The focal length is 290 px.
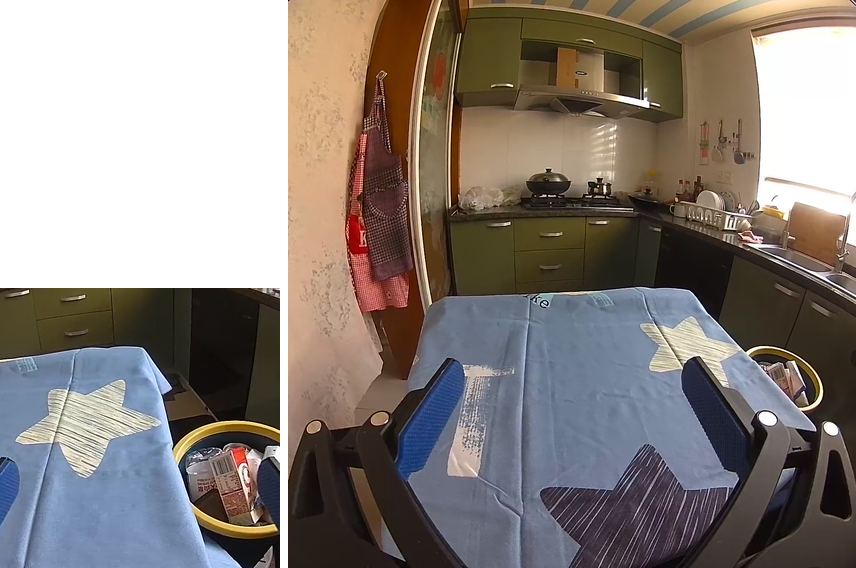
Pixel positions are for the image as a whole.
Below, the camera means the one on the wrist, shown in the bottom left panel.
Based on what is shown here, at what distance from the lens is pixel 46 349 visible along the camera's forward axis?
166.3cm

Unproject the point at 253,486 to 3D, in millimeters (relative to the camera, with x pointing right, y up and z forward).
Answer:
(162, -89, 393)

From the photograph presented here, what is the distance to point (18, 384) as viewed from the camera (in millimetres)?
530

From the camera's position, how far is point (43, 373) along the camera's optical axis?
554 mm

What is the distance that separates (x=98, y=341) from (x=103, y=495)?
1.533m

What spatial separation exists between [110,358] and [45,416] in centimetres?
19.8

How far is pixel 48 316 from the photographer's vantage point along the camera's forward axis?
5.084 feet

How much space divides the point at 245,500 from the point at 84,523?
214mm

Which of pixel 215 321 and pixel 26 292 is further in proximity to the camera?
pixel 26 292

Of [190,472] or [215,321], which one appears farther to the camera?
[215,321]

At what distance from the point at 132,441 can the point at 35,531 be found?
0.181m

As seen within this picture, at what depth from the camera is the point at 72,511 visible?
0.305 m

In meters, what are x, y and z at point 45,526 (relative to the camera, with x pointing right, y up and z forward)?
(-0.100, -0.108, 0.288)

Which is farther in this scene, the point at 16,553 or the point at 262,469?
the point at 16,553

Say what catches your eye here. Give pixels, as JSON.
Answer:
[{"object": "clear bottle", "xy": [198, 472]}]

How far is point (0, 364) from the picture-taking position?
56.8 cm

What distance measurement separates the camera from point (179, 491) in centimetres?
32.4

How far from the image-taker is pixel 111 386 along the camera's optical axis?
516mm
